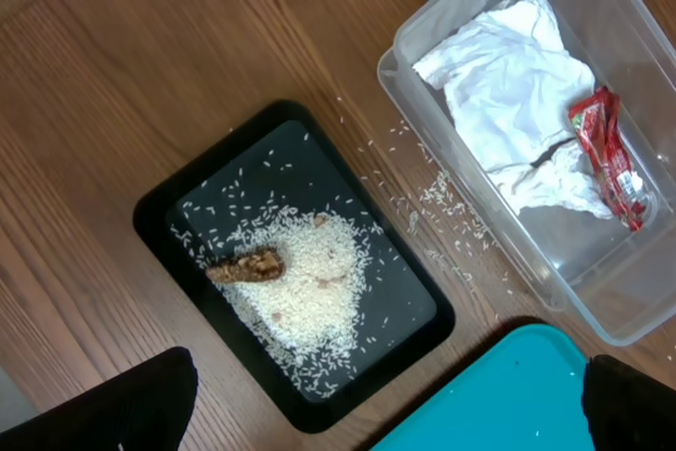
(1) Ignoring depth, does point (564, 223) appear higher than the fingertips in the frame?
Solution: Yes
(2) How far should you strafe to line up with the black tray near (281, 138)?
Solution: Left 110 millimetres
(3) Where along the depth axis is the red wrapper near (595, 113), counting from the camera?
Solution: 382 millimetres
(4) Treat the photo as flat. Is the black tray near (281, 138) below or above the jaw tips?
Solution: Above
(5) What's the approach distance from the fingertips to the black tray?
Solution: 322 millimetres
